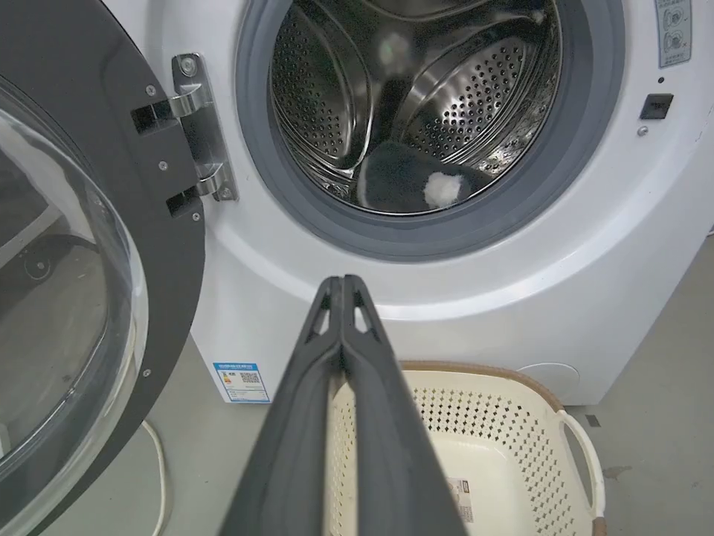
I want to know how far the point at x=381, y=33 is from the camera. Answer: 60.8 centimetres or so.
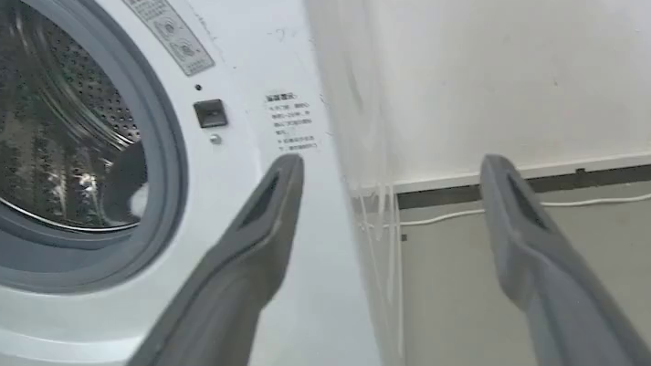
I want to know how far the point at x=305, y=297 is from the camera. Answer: 42.1 centimetres or so.
